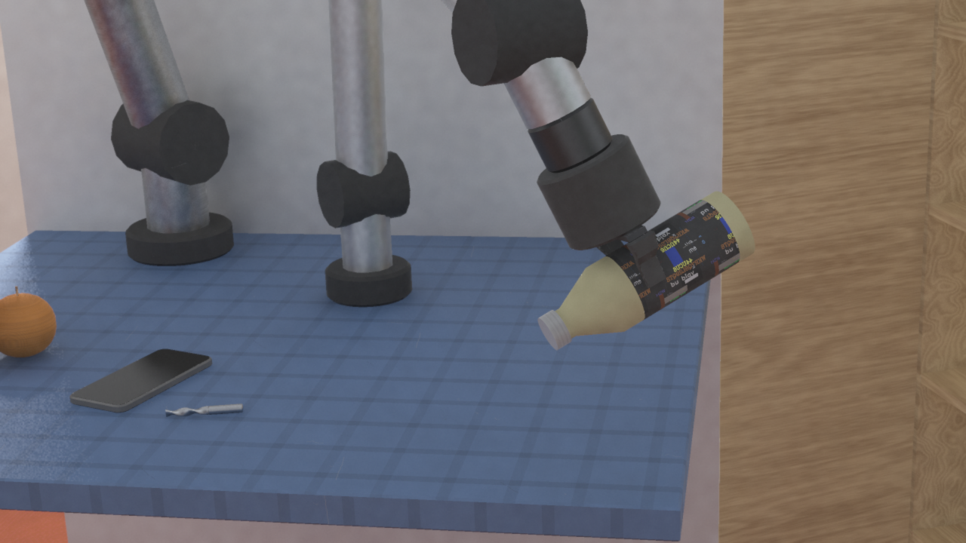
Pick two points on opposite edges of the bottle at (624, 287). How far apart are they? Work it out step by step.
True size: about 18.7 cm
Edge pixels: (545, 335), (743, 216)
Size in the image = sqrt((743 - 545)^2 + (335 - 216)^2) = 231 px
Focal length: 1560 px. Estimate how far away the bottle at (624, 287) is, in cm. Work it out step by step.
Depth = focal length * true size / size in the image = 1560 * 18.7 / 231 = 126.3 cm
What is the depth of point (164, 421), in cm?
144.0
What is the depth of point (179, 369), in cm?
154.6
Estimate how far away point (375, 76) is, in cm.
167.2
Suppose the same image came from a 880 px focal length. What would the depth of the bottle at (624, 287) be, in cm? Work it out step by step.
Depth = focal length * true size / size in the image = 880 * 18.7 / 231 = 71.2 cm
